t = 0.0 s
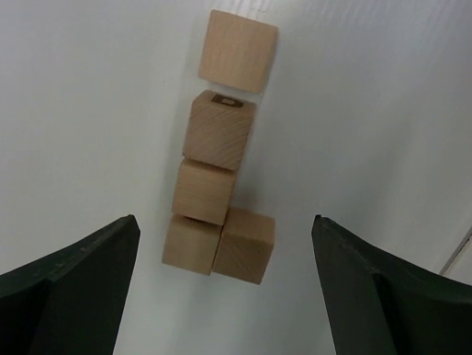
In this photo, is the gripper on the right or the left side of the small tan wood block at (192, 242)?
right
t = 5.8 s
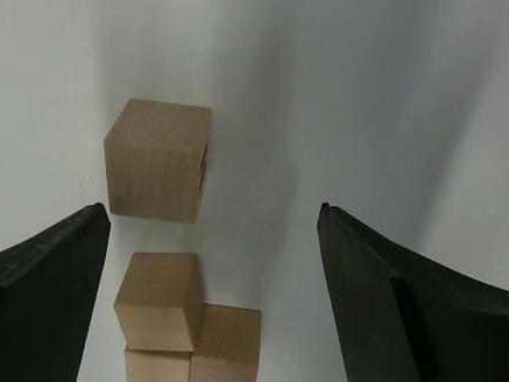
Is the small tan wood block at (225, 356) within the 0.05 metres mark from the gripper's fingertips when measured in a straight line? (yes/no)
no
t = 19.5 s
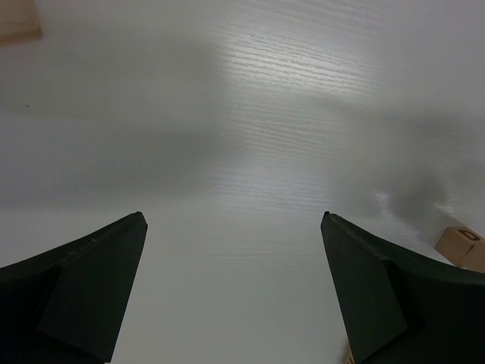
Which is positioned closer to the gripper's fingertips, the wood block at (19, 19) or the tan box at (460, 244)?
the wood block
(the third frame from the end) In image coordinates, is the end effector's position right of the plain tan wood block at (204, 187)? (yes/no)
yes
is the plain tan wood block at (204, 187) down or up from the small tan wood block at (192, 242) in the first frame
up
